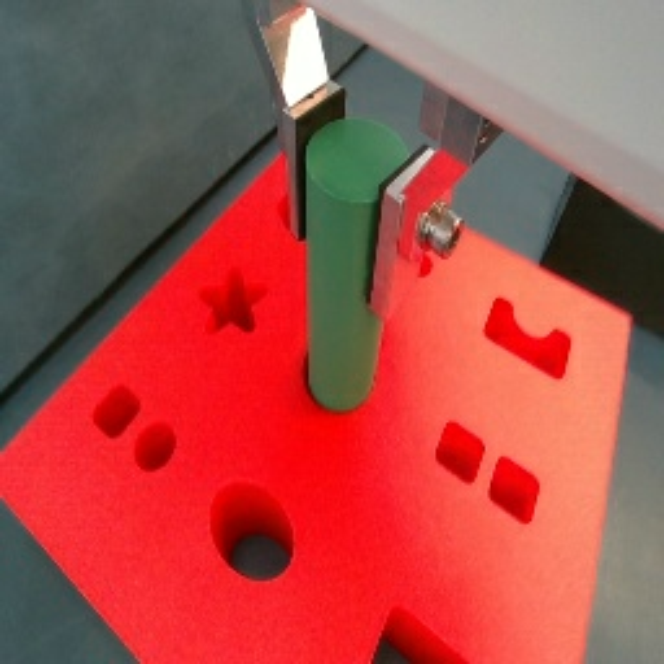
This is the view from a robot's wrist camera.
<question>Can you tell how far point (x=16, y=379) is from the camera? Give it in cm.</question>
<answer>Estimated at 25.1 cm.</answer>
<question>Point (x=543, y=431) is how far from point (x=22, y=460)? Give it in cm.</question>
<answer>They're about 23.2 cm apart.</answer>
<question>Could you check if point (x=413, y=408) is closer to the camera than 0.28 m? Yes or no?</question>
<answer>Yes.</answer>
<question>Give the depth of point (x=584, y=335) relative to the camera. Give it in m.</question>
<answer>Looks like 0.213 m.</answer>
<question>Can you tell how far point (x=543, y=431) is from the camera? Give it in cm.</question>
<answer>The camera is 18.5 cm from point (x=543, y=431).</answer>
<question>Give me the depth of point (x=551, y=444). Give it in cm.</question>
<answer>The depth is 18.2 cm.</answer>
